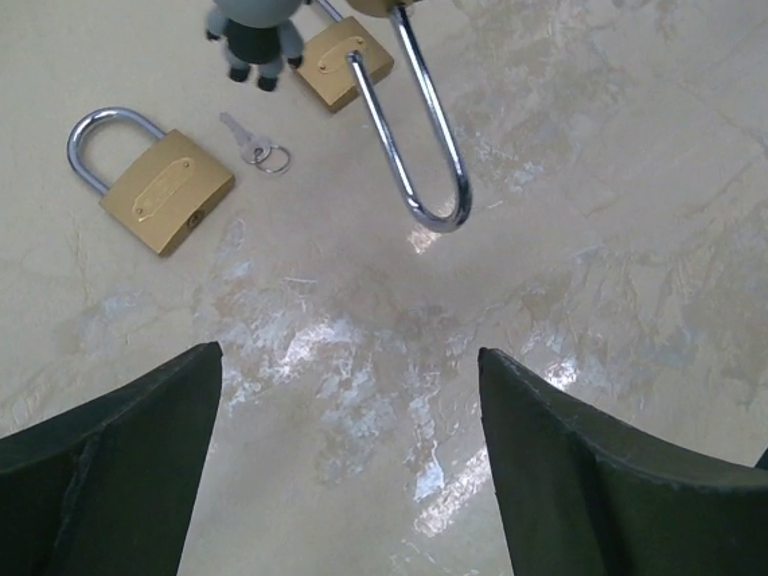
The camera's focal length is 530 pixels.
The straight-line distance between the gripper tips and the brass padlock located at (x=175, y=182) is 0.219 m.
